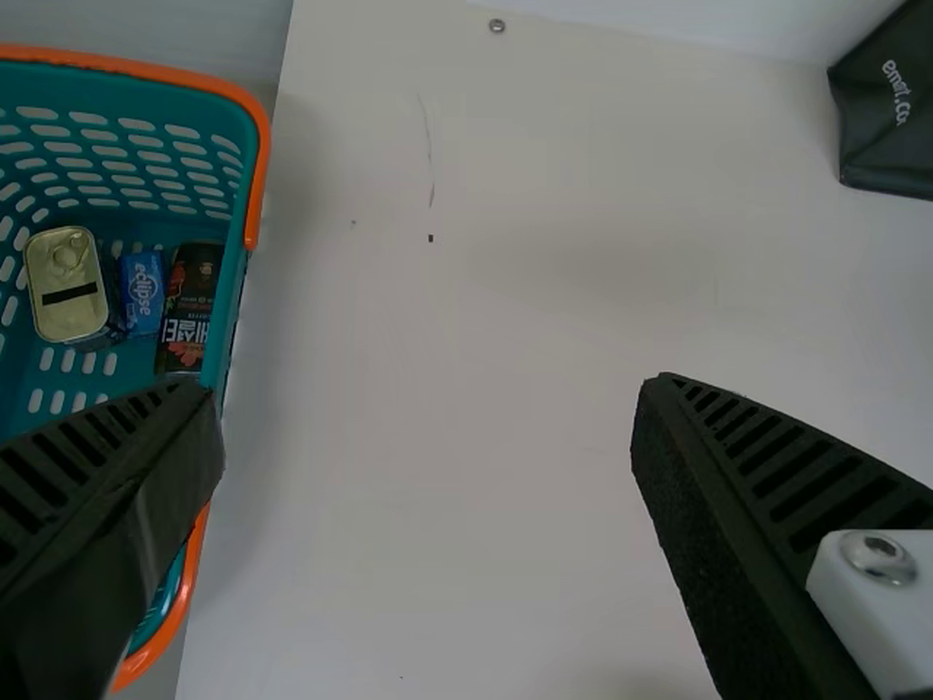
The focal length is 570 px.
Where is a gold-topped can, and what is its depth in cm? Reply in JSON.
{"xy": [64, 285], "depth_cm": 47.0}
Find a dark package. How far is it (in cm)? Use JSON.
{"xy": [191, 306], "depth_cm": 46.1}
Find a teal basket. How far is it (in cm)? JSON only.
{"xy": [219, 124], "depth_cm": 40.5}
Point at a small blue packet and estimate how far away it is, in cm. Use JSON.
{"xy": [143, 290], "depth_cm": 50.1}
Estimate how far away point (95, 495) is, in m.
0.08
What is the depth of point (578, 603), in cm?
37.7
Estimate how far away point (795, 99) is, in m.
0.52
